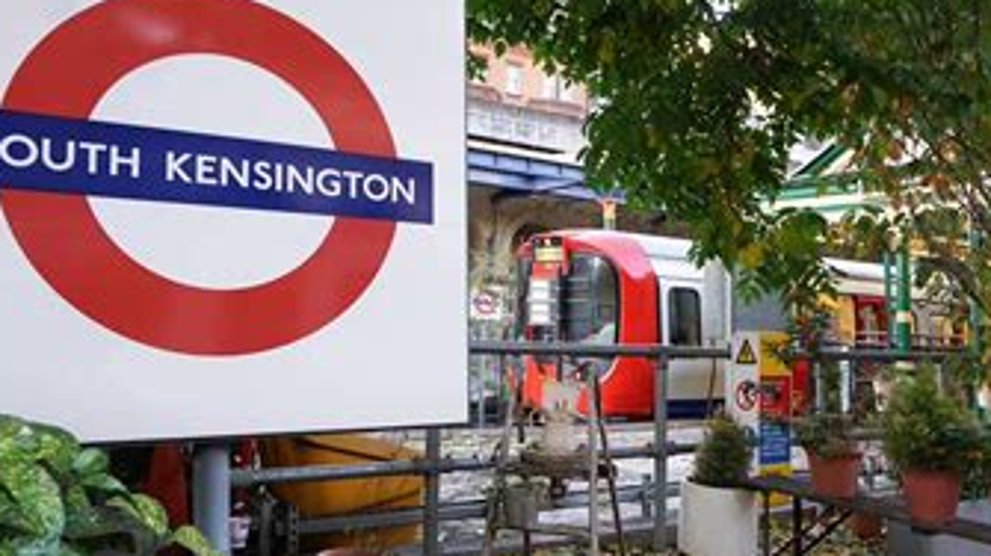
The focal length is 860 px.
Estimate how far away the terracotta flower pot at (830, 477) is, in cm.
445.3
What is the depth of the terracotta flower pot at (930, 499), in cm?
400.0
